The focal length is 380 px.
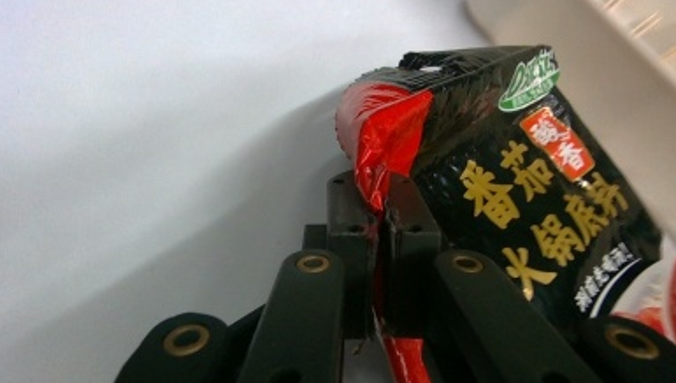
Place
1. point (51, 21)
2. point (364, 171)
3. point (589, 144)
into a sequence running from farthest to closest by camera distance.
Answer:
point (589, 144) > point (51, 21) > point (364, 171)

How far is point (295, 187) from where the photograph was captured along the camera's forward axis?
0.137 m

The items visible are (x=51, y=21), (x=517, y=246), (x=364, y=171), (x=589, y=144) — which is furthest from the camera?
(x=589, y=144)

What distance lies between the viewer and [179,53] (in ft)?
0.469

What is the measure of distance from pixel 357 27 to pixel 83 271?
0.148 metres

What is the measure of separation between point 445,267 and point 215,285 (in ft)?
0.243

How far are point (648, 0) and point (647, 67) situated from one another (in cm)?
13.4

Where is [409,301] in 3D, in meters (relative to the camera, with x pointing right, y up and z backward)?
(0.015, -0.023, -0.080)

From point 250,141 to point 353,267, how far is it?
7.7cm

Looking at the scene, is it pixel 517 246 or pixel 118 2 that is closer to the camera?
pixel 517 246

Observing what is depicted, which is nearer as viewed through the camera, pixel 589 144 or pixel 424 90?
pixel 424 90

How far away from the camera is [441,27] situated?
7.87 inches

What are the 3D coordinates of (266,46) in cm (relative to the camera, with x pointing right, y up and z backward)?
(-3.0, 6.0, -15.8)

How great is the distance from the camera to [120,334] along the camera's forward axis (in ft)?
0.337

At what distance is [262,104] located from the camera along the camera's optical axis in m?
0.146

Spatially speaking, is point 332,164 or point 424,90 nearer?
point 424,90

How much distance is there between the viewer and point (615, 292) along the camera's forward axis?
4.52 inches

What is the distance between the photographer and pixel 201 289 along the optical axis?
0.374 ft

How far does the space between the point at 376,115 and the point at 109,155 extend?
0.088m

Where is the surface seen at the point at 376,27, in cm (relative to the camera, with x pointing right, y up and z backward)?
(1.9, 7.9, -18.4)

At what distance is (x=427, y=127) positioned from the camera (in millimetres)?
100

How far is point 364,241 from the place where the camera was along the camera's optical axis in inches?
3.07

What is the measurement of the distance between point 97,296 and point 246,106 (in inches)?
3.14
